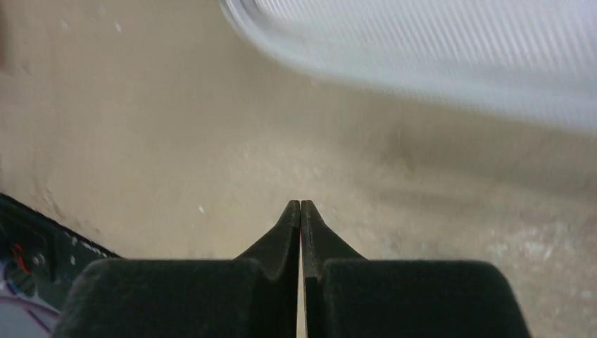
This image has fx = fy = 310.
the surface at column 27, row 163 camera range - 36.4 cm
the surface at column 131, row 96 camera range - 26.3 cm
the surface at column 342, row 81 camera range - 18.5 cm
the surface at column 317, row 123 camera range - 19.9 cm
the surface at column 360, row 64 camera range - 17.9 cm
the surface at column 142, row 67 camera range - 24.9 cm
